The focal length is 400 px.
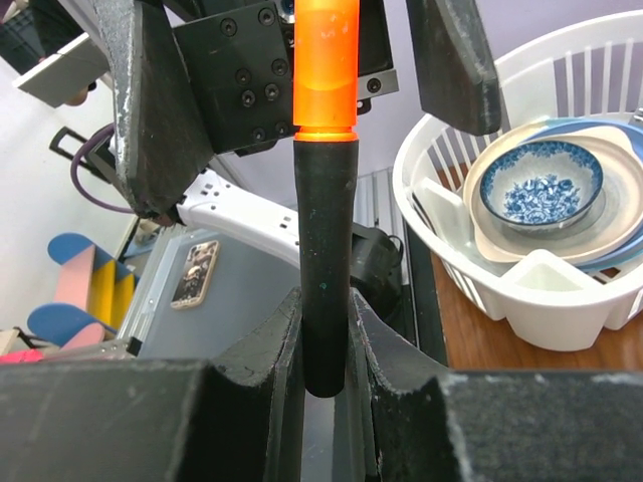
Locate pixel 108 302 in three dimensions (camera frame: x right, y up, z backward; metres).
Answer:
(-1.059, -0.266, -1.875)

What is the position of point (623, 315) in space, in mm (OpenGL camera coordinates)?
(281, -66, -373)

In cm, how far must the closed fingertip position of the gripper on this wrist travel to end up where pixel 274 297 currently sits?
52.0

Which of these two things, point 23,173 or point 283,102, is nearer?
point 283,102

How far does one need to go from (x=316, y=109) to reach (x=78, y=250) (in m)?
2.38

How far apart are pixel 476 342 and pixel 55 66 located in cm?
103.2

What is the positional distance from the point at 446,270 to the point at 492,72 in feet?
1.58

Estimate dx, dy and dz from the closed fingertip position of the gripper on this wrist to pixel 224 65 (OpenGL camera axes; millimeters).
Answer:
(-39, 88, -3)

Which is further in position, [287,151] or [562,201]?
[287,151]

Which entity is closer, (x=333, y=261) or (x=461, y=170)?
(x=333, y=261)

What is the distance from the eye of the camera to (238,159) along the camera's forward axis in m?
0.74

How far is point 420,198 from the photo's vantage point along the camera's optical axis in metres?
0.51

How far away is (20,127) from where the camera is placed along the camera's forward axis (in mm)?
2258

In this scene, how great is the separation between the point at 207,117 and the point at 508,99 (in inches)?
20.65

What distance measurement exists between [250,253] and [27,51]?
7.052 ft

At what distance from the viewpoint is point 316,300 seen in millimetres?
109

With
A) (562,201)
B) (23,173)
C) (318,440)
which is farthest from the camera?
(23,173)

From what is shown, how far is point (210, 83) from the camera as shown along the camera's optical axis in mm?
154

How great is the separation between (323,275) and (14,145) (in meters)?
2.81

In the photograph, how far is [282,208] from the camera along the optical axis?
1.532 feet

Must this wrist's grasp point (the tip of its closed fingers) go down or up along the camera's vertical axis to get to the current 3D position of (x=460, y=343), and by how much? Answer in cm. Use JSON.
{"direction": "down", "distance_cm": 10.0}

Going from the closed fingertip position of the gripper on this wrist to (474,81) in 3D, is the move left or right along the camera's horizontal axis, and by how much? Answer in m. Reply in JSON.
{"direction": "right", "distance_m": 0.033}

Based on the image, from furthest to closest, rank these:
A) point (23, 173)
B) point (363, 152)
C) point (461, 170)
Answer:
point (23, 173)
point (363, 152)
point (461, 170)

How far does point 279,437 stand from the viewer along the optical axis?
6.2 cm

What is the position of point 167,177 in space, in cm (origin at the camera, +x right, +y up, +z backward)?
(-4.4, 1.9, -10.6)

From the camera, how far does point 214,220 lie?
18.50 inches

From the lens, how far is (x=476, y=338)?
0.47 metres
